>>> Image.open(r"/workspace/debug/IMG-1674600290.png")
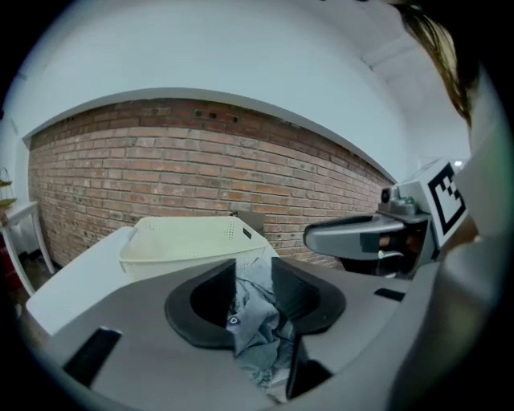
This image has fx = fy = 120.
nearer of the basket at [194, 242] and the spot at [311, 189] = basket at [194, 242]
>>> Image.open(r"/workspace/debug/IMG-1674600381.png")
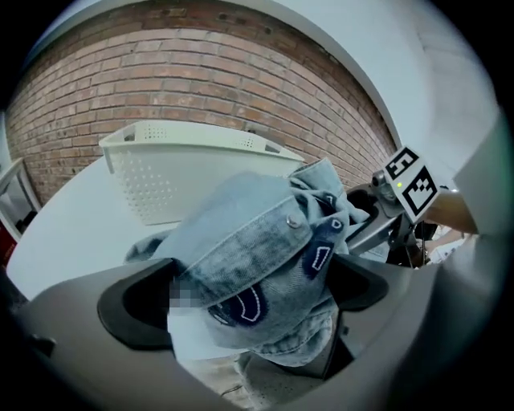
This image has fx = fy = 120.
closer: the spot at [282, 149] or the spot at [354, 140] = spot at [282, 149]
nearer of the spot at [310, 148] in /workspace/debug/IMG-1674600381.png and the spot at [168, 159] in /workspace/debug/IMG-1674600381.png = spot at [168, 159] in /workspace/debug/IMG-1674600381.png
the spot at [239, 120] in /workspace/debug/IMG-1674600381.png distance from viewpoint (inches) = 18.0
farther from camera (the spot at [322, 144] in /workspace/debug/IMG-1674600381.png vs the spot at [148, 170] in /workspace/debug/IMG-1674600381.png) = spot at [322, 144] in /workspace/debug/IMG-1674600381.png
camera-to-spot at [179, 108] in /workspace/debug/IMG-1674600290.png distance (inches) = 17.7
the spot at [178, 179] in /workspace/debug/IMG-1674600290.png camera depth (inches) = 20.7
